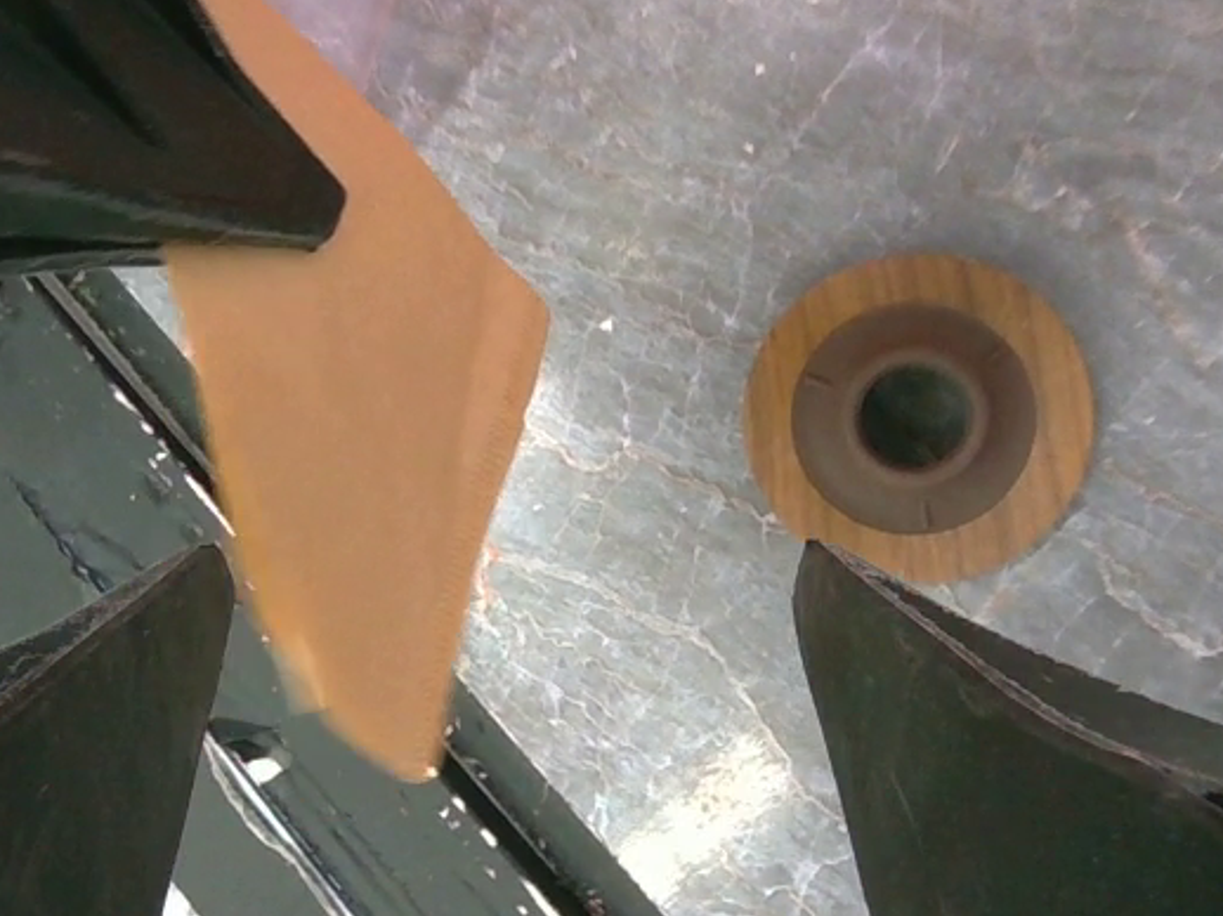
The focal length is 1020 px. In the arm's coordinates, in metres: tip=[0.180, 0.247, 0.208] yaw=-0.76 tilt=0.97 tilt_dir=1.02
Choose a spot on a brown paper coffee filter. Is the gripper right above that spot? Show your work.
Brown paper coffee filter: at (369, 341)
Where the gripper would land: (692, 533)
Gap right in the image ≈ -0.034 m
Gap up in the image ≈ 0.040 m
Image right, in the arm's axes = (cos(yaw), sin(yaw)) = (cos(-0.76), sin(-0.76)) = (0.725, -0.689)
Image up, in the arm's axes = (-sin(yaw), cos(yaw)) = (0.689, 0.725)
Move = gap right · image right + gap up · image up = -0.034 · (0.725, -0.689) + 0.040 · (0.689, 0.725) = (0.003, 0.052) m
New position = tip + move = (0.180, 0.247) + (0.003, 0.052) = (0.183, 0.299) m
Length of the move = √(0.003² + 0.052²) = 0.052 m
Lined up (within 0.02 m)? 0.052 ≥ 0.02, so no
